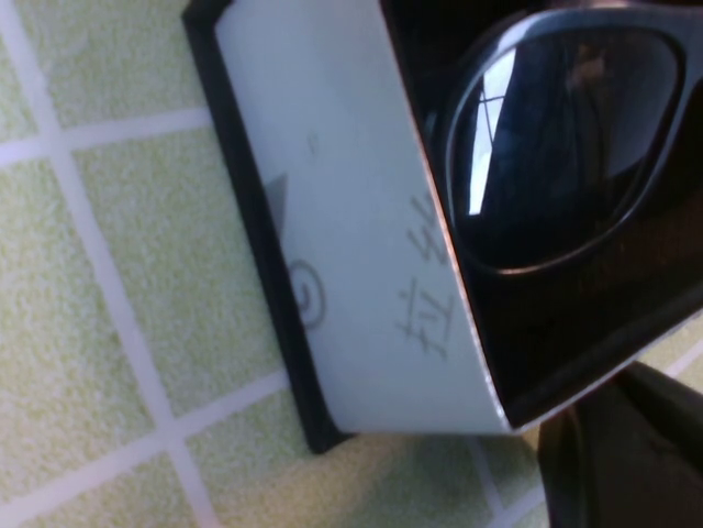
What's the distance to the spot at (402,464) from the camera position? 10.6 centimetres
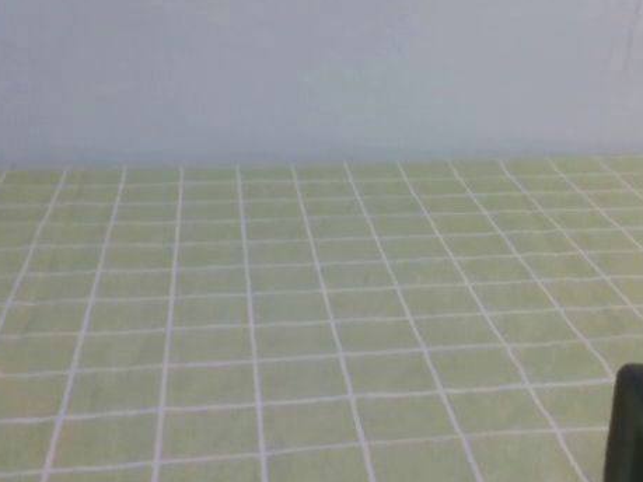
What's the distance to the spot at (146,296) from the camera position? 53.4 centimetres
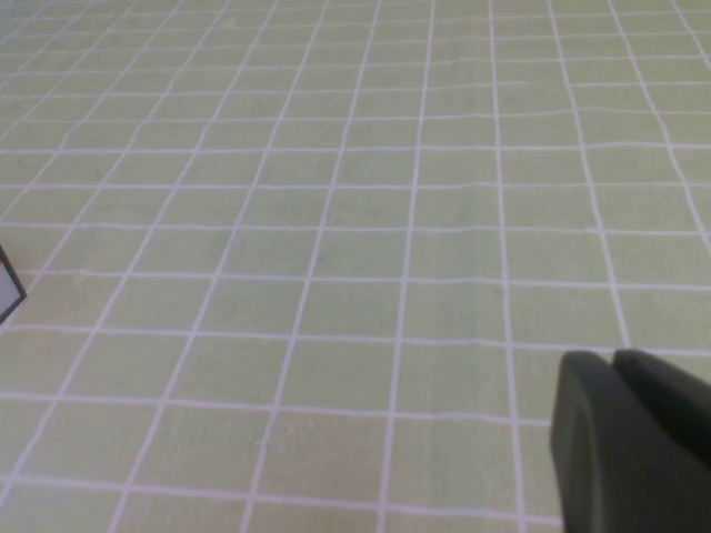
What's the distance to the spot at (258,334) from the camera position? 32.5 centimetres
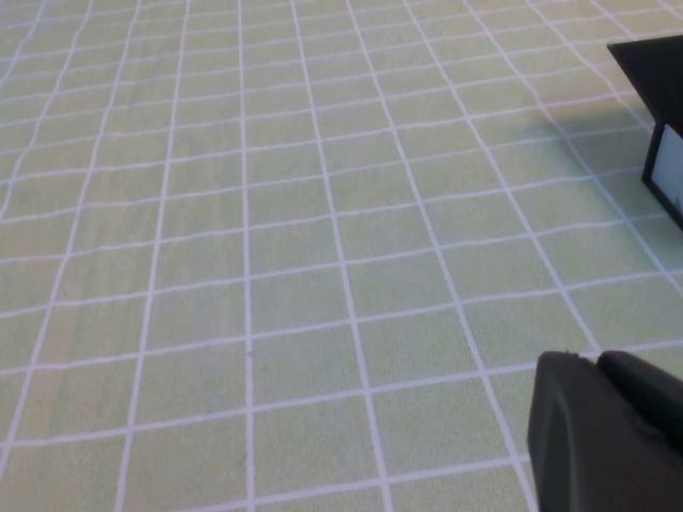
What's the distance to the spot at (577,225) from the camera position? 32.5 centimetres
